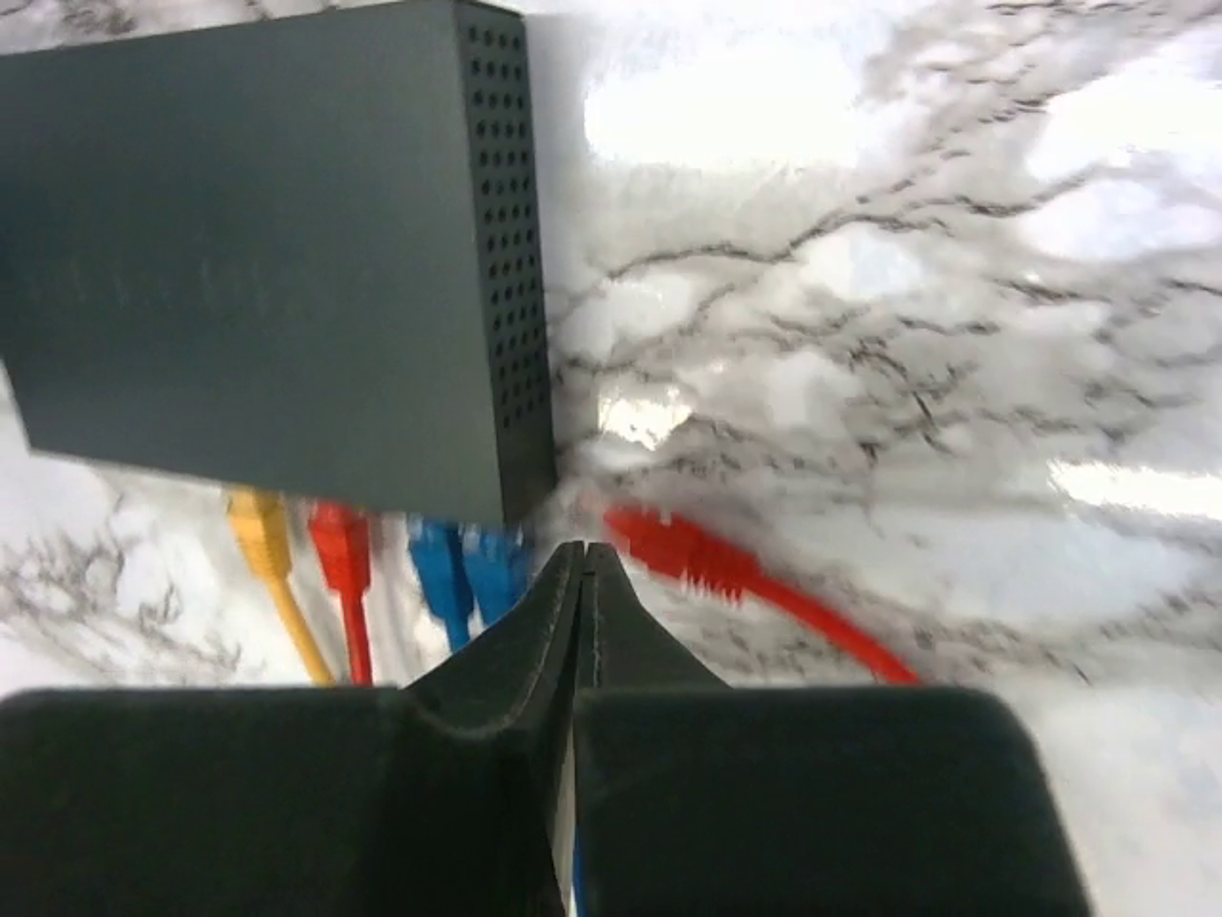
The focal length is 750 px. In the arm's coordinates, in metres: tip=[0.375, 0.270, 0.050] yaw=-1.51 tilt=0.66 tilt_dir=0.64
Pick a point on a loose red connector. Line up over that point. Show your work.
Loose red connector: at (669, 549)
Where the gripper would land: (631, 516)
Offset right in the image ≈ 0.010 m
Offset up in the image ≈ -0.005 m
Image right, in the arm's axes = (cos(yaw), sin(yaw)) = (cos(-1.51), sin(-1.51)) = (0.061, -0.998)
Image up, in the arm's axes = (-sin(yaw), cos(yaw)) = (0.998, 0.061)
Move = offset right × image right + offset up × image up = 0.010 × (0.061, -0.998) + (-0.005) × (0.998, 0.061) = (-0.004, -0.010) m
Target = tip + move = (0.375, 0.270) + (-0.004, -0.010) = (0.371, 0.260) m
Length of the move = √((-0.004)² + (-0.010)²) = 0.011 m
Already lined up (within 0.02 m)? 0.011 < 0.02, so yes
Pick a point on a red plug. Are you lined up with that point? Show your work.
Red plug: at (340, 545)
Where the gripper would land: (631, 516)
Offset right in the image ≈ -0.075 m
Offset up in the image ≈ -0.014 m
Image right, in the arm's axes = (cos(yaw), sin(yaw)) = (cos(-1.51), sin(-1.51)) = (0.061, -0.998)
Image up, in the arm's axes = (-sin(yaw), cos(yaw)) = (0.998, 0.061)
Move = offset right × image right + offset up × image up = -0.075 × (0.061, -0.998) + (-0.014) × (0.998, 0.061) = (-0.019, 0.074) m
Target = tip + move = (0.375, 0.270) + (-0.019, 0.074) = (0.356, 0.344) m
Length of the move = √((-0.019)² + 0.074²) = 0.076 m
Lined up (within 0.02 m)? 0.076 ≥ 0.02, so no
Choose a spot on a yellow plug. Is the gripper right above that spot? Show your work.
Yellow plug: at (258, 520)
Where the gripper would land: (631, 516)
Offset right in the image ≈ -0.102 m
Offset up in the image ≈ -0.012 m
Image right, in the arm's axes = (cos(yaw), sin(yaw)) = (cos(-1.51), sin(-1.51)) = (0.061, -0.998)
Image up, in the arm's axes = (-sin(yaw), cos(yaw)) = (0.998, 0.061)
Move = offset right × image right + offset up × image up = -0.102 × (0.061, -0.998) + (-0.012) × (0.998, 0.061) = (-0.018, 0.101) m
Target = tip + move = (0.375, 0.270) + (-0.018, 0.101) = (0.357, 0.371) m
Length of the move = √((-0.018)² + 0.101²) = 0.103 m
Lined up (within 0.02 m)? 0.103 ≥ 0.02, so no
